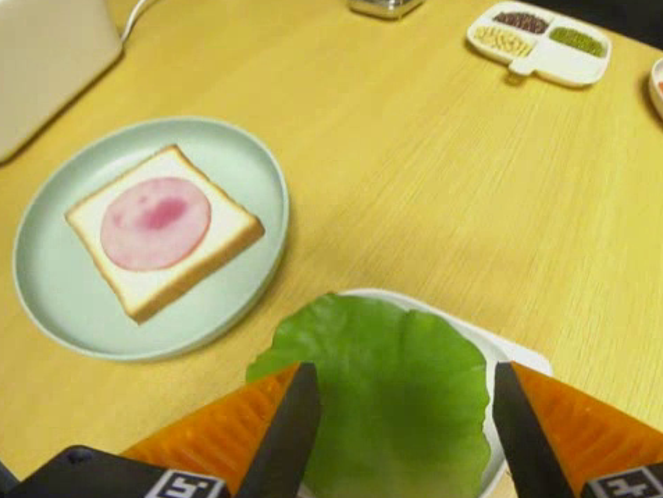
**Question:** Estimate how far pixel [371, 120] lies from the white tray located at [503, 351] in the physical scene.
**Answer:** roughly 24.4 cm

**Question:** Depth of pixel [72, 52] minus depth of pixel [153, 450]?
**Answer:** roughly 27.4 cm

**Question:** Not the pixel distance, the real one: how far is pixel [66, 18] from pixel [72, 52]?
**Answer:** roughly 4.4 cm

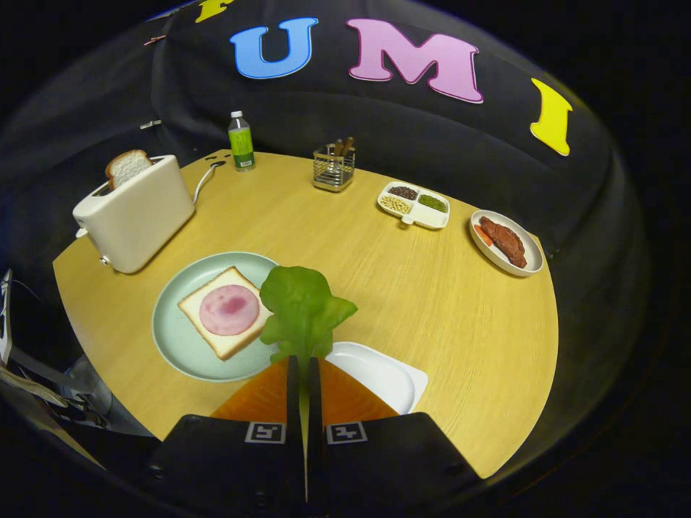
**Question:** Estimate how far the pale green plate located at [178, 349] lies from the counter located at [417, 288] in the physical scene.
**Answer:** roughly 34.8 cm

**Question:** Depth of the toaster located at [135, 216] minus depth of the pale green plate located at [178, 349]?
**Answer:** roughly 5.0 cm

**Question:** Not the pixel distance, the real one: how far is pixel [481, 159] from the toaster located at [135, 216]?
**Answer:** roughly 79.0 cm

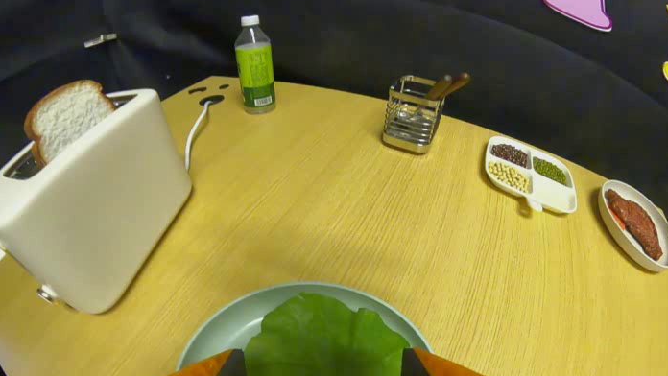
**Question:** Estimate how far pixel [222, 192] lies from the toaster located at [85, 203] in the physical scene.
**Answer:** roughly 19.5 cm

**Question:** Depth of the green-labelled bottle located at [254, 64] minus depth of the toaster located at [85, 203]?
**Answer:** roughly 29.1 cm

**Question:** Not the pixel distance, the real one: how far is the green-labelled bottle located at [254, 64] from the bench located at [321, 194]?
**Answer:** roughly 30.0 cm

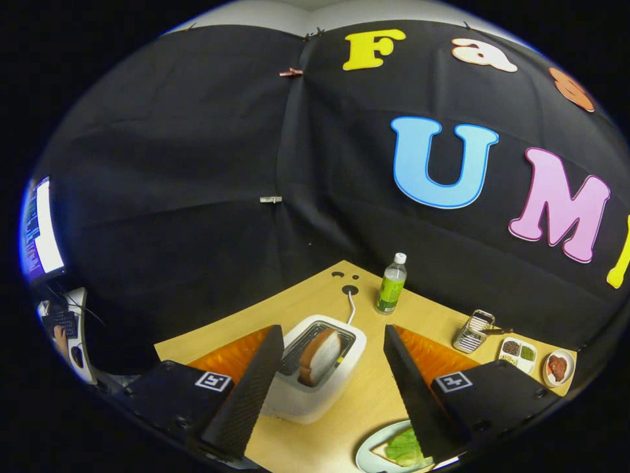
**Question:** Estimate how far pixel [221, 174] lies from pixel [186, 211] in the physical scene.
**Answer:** roughly 21.2 cm

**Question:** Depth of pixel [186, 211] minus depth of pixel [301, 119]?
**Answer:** roughly -14.5 cm

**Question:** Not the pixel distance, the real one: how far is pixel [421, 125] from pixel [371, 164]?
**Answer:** roughly 24.1 cm

